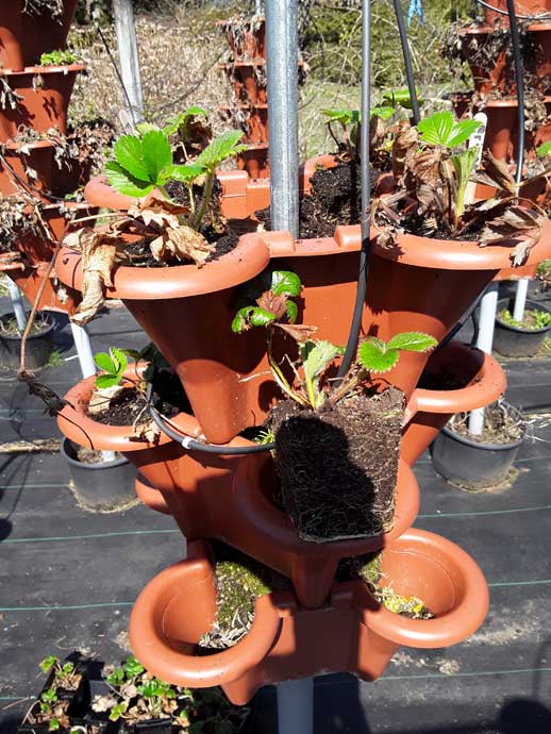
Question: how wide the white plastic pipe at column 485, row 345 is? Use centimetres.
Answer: Close to 4.0cm.

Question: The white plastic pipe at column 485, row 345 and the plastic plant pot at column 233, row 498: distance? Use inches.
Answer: roughly 52.5in

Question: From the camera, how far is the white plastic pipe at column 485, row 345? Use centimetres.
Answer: 201.6cm or so.

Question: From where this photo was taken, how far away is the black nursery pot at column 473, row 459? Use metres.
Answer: The black nursery pot at column 473, row 459 sits about 2.069m away.

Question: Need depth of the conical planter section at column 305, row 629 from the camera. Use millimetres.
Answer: About 906mm.

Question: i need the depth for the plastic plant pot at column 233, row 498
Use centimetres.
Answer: Close to 85.6cm.

